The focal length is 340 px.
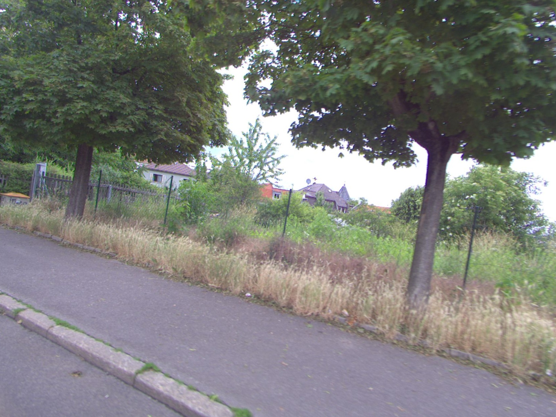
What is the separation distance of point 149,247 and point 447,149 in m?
5.40

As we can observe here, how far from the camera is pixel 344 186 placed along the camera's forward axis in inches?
2669

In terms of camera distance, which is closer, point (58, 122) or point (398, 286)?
point (398, 286)

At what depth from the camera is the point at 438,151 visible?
3967 millimetres

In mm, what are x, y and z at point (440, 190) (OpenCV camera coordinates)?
(1971, -205, 4060)

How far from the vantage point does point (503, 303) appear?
415 cm

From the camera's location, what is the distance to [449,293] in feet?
15.8

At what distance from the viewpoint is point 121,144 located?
6780 millimetres

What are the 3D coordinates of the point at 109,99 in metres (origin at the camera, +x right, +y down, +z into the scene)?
(-2.98, -1.86, 6.32)

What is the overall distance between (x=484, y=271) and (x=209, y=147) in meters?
6.78

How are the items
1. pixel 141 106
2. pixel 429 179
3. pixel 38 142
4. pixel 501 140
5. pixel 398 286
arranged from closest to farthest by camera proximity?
pixel 501 140
pixel 429 179
pixel 398 286
pixel 141 106
pixel 38 142

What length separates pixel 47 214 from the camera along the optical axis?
29.5 feet

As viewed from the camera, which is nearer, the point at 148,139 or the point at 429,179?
the point at 429,179

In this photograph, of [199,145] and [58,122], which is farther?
[199,145]

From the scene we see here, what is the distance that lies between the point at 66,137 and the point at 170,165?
198 cm

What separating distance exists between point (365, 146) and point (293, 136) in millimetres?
1047

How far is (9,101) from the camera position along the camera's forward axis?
662cm

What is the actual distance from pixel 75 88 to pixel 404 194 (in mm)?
58806

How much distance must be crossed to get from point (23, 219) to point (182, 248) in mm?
5498

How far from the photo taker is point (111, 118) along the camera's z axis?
7.64m

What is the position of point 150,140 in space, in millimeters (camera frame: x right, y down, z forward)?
(-2507, -1299, 6975)

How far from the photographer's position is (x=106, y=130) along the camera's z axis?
647 cm

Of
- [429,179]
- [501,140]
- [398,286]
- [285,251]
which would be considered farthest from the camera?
[285,251]
